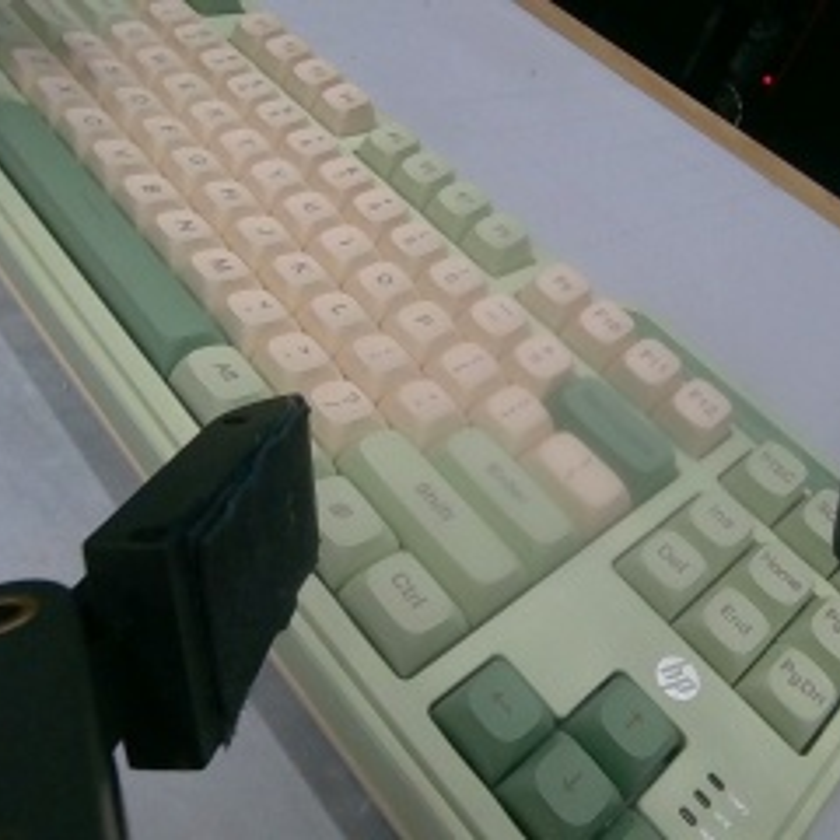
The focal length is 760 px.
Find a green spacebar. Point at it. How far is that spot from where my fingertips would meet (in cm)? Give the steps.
Where the fingertips would meet: at (576, 464), depth ≈ 11.2 cm
Green spacebar: at (159, 313), depth ≈ 18.7 cm
Ahead = object depth − fingertip depth = 18.7 − 11.2 = 7.5 cm
Right of the fingertips ≈ -9.7 cm
Down from the fingertips ≈ -3.3 cm
Total distance = √(ahead² + right² + down²) = √(7.5² + (-9.7)² + (-3.3)²) = 12.7 cm
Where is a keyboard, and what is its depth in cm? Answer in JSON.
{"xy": [586, 656], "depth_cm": 16.3}
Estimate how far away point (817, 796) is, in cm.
15.7
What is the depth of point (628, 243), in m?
0.35
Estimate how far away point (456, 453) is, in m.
0.18
